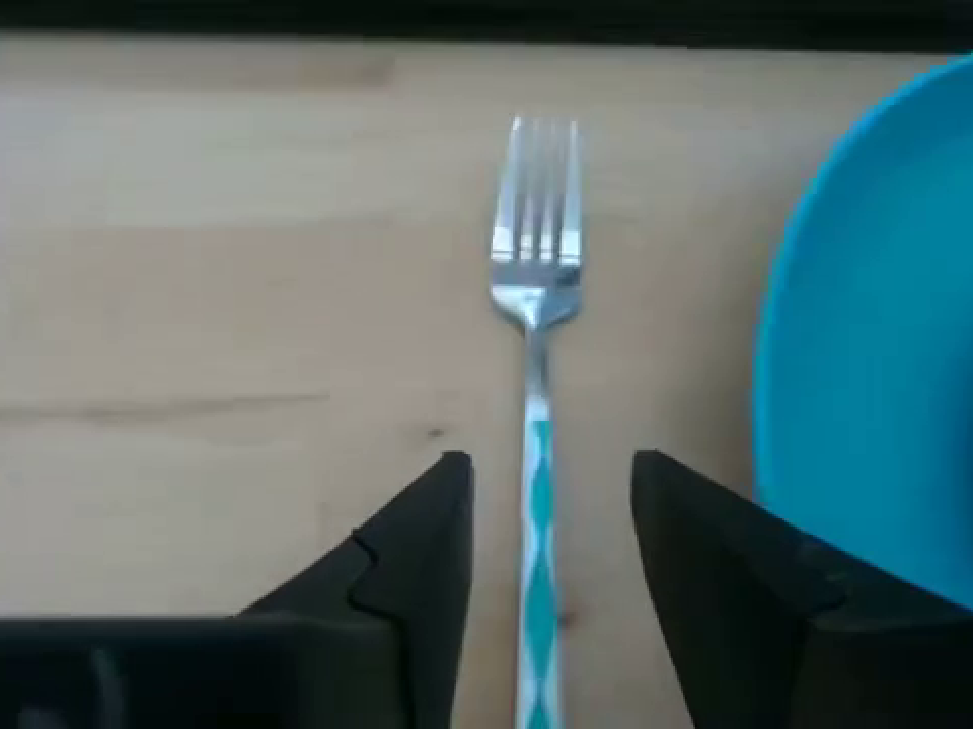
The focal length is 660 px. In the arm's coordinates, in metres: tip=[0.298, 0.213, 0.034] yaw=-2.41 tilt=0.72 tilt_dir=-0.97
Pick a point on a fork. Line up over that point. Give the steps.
Fork: pixel (536, 304)
Going straight down, the gripper lands at: (522, 521)
Offset right in the image ≈ 0.005 m
Offset up in the image ≈ 0.055 m
Image right, in the arm's axes = (cos(yaw), sin(yaw)) = (cos(-2.41), sin(-2.41)) = (-0.744, -0.668)
Image up, in the arm's axes = (-sin(yaw), cos(yaw)) = (0.668, -0.744)
Move = offset right × image right + offset up × image up = 0.005 × (-0.744, -0.668) + 0.055 × (0.668, -0.744) = (0.033, -0.044) m
Goal = tip + move = (0.298, 0.213) + (0.033, -0.044) = (0.331, 0.169) m
Distance to move = √(0.033² + (-0.044)²) = 0.055 m
Lined up to begin with (within 0.02 m)? 0.055 ≥ 0.02, so no
